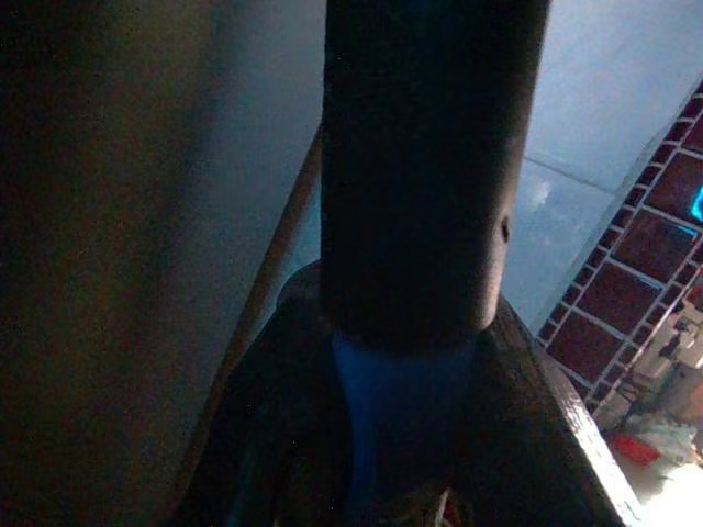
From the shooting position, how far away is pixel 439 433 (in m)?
0.06

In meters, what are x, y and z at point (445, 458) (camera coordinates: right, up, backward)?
(0.013, -0.028, -0.062)

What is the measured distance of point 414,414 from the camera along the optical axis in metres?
0.06

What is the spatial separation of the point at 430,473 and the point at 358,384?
16 millimetres

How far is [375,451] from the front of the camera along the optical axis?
0.07 metres

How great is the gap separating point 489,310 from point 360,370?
0.02 metres

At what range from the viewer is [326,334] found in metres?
0.06

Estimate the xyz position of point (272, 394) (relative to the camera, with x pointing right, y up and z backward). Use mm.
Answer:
(-10, -17, -56)

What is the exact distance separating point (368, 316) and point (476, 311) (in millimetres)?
15

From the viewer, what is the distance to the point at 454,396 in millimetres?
62

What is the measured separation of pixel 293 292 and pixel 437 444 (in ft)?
0.10

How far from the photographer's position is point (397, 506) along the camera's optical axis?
62 millimetres

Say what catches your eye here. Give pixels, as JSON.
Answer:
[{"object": "broom handle", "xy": [417, 165]}]

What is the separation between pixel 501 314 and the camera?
0.217 ft

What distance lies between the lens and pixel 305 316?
6.2 centimetres
